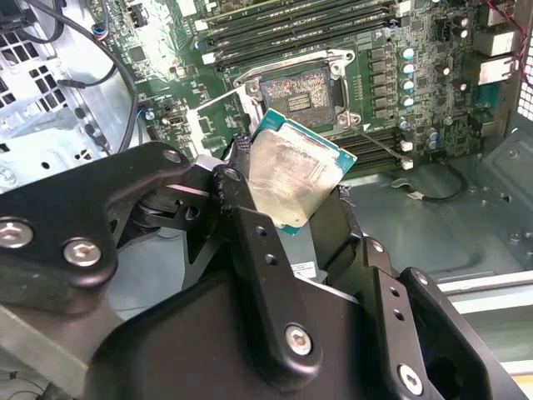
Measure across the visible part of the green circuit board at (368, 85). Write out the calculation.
Real span ≈ 30.2 cm
Endpoints: (137, 85), (499, 85)
Span in the image = 499 - 137 = 362 px
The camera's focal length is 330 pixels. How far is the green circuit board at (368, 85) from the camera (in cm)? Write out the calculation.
Depth = focal length × real span / span in the image = 330 × 30.2 / 362 = 27.5 cm
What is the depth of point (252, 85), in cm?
27.7
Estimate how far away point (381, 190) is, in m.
0.320
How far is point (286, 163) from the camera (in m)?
0.142
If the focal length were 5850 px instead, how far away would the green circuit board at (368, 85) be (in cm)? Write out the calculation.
Depth = focal length × real span / span in the image = 5850 × 30.2 / 362 = 488.0 cm
